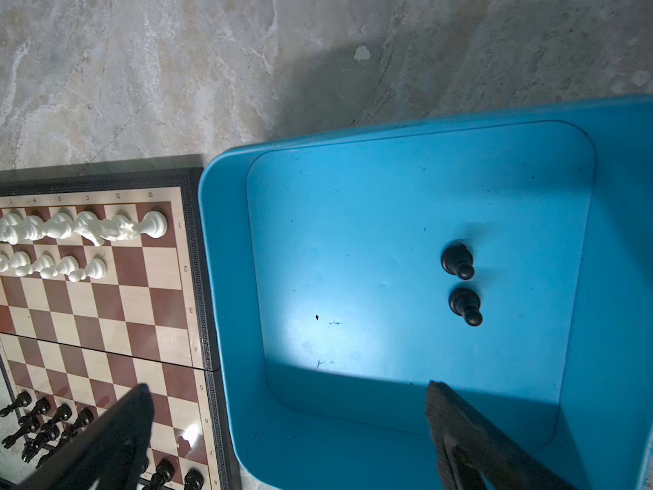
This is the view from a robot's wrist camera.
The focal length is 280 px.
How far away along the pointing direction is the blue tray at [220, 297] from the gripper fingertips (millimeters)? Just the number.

61

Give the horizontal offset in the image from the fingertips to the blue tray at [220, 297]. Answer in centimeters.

left 3.5

